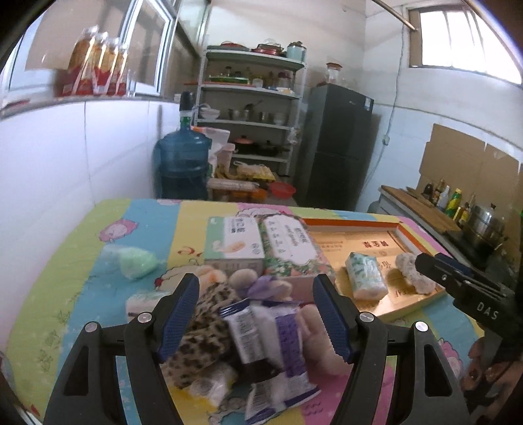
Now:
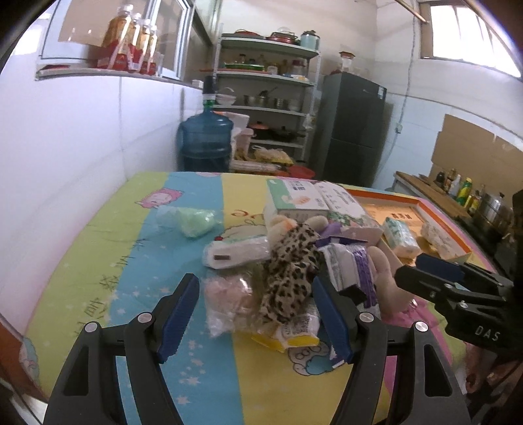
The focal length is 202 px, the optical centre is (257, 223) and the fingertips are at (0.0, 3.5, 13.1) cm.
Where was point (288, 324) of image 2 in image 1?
[195, 385]
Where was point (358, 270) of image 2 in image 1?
[280, 338]
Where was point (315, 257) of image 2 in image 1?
[223, 325]
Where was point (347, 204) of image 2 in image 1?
[296, 246]
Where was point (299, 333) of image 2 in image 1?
[204, 395]
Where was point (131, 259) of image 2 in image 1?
[81, 296]
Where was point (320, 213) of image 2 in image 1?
[254, 262]
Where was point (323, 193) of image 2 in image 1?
[271, 231]
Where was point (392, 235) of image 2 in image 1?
[354, 275]
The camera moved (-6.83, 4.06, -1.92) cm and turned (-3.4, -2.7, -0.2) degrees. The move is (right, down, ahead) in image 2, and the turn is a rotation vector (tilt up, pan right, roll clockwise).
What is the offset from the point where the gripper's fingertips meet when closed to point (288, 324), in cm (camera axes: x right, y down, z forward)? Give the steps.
Match in image 1: (195, 385)
Lens distortion: too large to triangulate
Estimated depth ≈ 14.4 cm
Right of the camera ≈ 2.4 cm
Down from the camera ≈ 7.9 cm
Offset = (right, down, depth) − fingertips = (2.4, 7.9, 14.4) − (0.0, 3.5, 13.1) = (2.4, 4.4, 1.3) cm
Would closing now pinch that exact spot? no
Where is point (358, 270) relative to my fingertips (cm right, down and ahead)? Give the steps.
Match in image 1: (280, 338)
Lens distortion: too large to triangulate
Estimated depth ≈ 16.5 cm
Right of the camera ≈ 9.2 cm
Down from the camera ≈ 4.2 cm
Offset = (right, down, depth) − fingertips = (9.2, 4.2, 16.5) − (0.0, 3.5, 13.1) = (9.2, 0.7, 3.4) cm
Would closing now pinch that exact spot? no
